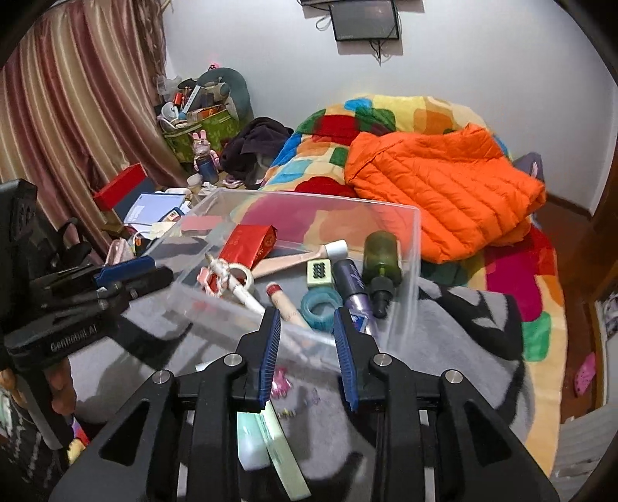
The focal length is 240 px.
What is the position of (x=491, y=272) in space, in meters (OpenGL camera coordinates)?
(0.359, -0.031, -0.353)

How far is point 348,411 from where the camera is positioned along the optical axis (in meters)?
0.16

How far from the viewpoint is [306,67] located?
49.92 inches

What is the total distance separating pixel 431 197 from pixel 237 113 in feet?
5.42

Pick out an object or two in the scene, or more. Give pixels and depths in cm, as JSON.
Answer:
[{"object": "tape roll", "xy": [241, 274], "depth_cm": 23.7}, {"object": "grey-and-black blanket", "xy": [456, 340], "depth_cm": 17.2}]

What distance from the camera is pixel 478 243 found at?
328mm

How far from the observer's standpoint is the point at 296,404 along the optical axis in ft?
0.55

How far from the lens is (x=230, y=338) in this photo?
220 millimetres

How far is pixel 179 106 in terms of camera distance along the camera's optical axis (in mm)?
1491

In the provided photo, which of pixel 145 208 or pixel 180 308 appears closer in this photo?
pixel 180 308

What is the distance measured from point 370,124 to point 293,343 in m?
0.75

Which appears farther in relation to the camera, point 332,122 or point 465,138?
point 332,122

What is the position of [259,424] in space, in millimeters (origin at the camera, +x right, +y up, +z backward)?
(-33, -126, -145)

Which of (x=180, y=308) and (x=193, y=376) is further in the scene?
(x=180, y=308)

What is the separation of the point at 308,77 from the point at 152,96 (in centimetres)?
132.3

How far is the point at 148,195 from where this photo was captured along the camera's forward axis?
842 mm

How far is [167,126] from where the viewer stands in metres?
1.50

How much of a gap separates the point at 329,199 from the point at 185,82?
2105mm
